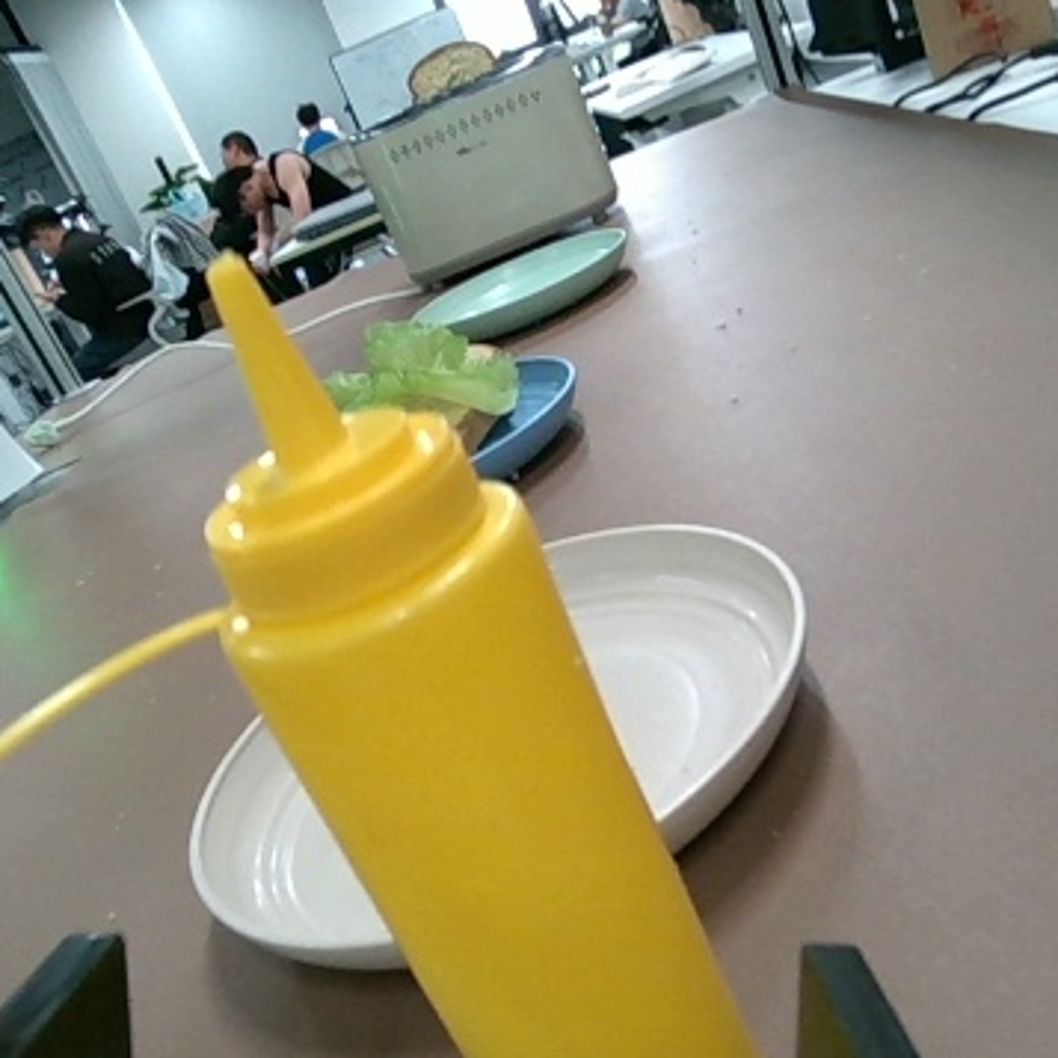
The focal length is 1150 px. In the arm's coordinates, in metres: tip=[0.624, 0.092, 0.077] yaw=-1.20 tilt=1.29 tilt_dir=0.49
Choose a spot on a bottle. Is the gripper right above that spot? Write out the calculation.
Bottle: pixel (484, 813)
Where the gripper would land: (473, 967)
Offset right in the picture ≈ 0.011 m
Offset up in the picture ≈ 0.005 m
Picture right, in the arm's axes = (cos(yaw), sin(yaw)) = (cos(-1.20), sin(-1.20)) = (0.362, -0.932)
Picture up, in the arm's axes = (-sin(yaw), cos(yaw)) = (0.932, 0.362)
Move = offset right × picture right + offset up × picture up = 0.011 × (0.362, -0.932) + 0.005 × (0.932, 0.362) = (0.009, -0.008) m
New position = tip + move = (0.624, 0.092) + (0.009, -0.008) = (0.633, 0.084) m
Distance to move = √(0.009² + (-0.008)²) = 0.012 m
Lined up (within 0.02 m)? 0.012 < 0.02, so yes
